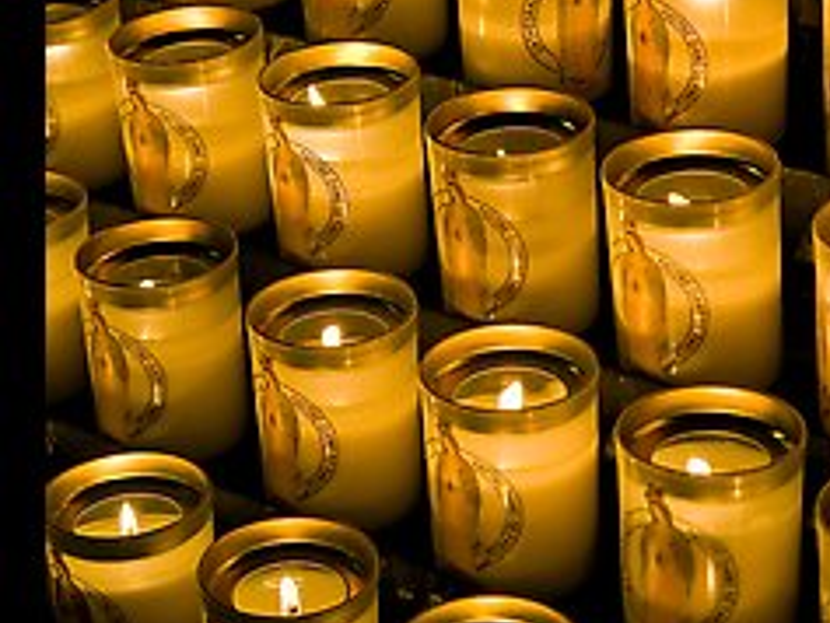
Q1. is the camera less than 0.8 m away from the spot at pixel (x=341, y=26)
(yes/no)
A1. No

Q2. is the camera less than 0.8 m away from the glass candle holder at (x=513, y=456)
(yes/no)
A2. No

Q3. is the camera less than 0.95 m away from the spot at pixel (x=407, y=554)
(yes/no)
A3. No

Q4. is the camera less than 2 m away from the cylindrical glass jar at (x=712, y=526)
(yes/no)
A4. Yes

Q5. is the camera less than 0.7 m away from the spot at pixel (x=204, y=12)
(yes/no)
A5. No

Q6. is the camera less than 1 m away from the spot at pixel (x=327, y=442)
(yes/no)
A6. No

